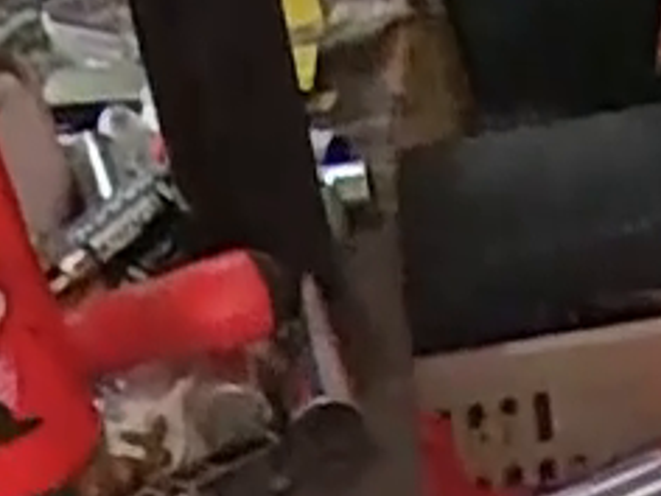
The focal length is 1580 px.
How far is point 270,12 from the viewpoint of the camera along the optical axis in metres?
0.666

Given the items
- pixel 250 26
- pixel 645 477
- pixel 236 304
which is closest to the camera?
pixel 236 304

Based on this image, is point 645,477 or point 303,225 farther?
point 645,477

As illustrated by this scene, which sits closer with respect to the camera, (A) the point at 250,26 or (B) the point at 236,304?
(B) the point at 236,304

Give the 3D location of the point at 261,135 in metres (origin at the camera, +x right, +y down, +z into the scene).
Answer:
(-0.030, -0.049, 0.700)

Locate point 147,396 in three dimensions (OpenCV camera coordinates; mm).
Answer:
(-77, 62, 664)

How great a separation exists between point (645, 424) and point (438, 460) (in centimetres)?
21.3

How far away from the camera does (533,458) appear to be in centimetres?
129.7

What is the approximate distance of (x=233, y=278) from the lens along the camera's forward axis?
605 mm

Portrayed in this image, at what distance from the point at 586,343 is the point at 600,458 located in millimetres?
115

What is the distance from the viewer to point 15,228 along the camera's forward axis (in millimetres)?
566

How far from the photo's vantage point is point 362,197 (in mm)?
795

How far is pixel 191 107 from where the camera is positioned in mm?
703

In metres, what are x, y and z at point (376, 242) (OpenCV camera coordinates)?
(0.023, -0.003, 0.769)

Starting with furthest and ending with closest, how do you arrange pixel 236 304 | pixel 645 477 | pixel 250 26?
pixel 645 477 → pixel 250 26 → pixel 236 304

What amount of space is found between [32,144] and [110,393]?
0.161m

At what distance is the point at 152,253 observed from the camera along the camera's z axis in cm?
76.3

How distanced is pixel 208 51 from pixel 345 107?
323 mm

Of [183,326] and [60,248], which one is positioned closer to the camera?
[183,326]

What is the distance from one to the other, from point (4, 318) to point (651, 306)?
1.009 meters

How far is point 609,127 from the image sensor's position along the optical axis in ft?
3.838

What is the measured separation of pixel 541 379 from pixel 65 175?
1.892ft

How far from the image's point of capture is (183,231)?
0.743m
